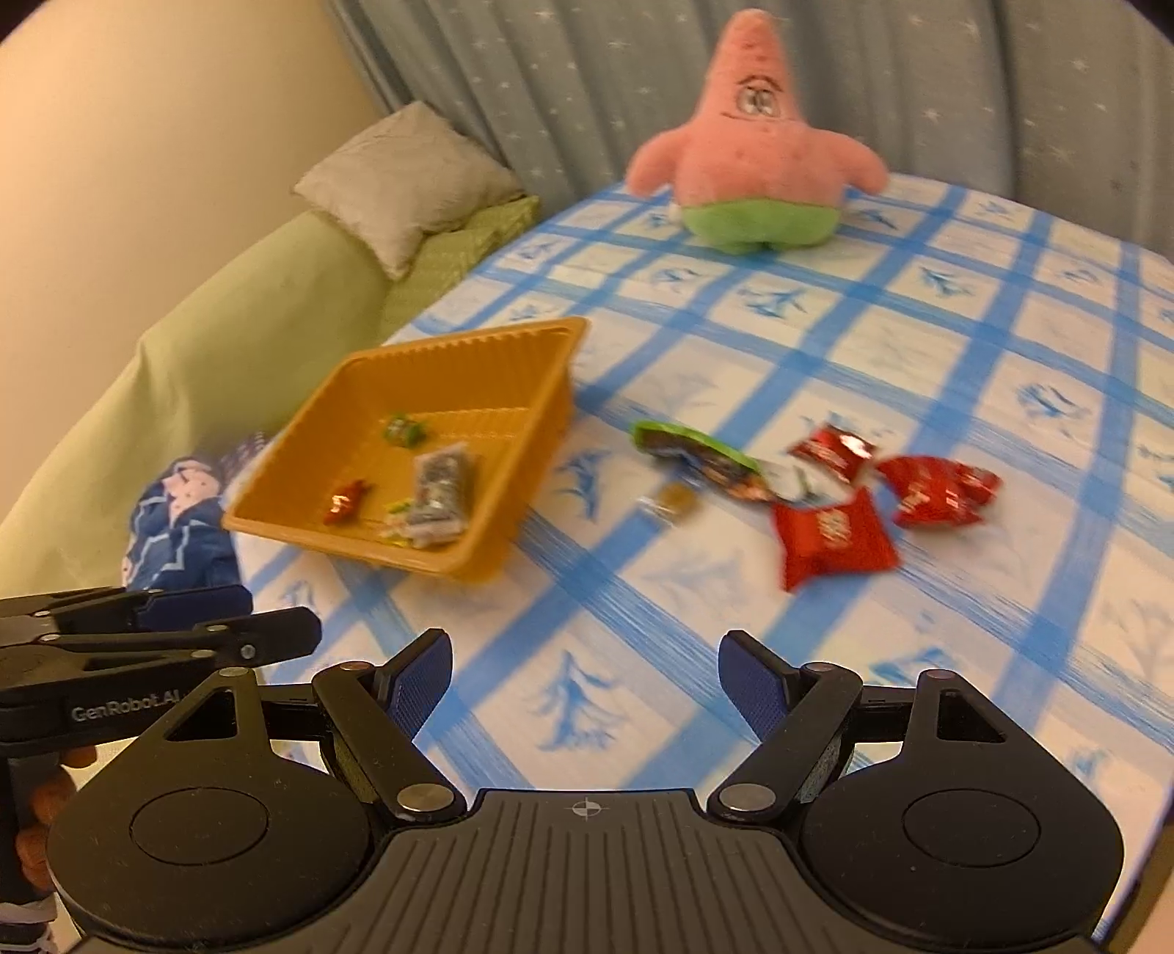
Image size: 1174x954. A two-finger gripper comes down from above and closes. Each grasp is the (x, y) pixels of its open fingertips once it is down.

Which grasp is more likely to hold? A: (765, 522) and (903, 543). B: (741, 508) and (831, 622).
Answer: B

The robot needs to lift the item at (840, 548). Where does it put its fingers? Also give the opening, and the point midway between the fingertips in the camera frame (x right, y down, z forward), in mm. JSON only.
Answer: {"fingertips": [[765, 596], [880, 495]], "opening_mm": 90, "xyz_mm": [127, 18, 270]}

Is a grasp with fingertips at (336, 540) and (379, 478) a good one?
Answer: No

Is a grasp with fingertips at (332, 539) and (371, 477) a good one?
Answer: Yes

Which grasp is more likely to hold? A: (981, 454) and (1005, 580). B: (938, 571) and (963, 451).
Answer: B

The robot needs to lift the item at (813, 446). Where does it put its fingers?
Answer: [[921, 449], [927, 575]]

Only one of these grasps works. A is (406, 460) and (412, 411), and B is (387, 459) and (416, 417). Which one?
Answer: B

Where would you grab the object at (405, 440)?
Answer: [[382, 457], [413, 416]]

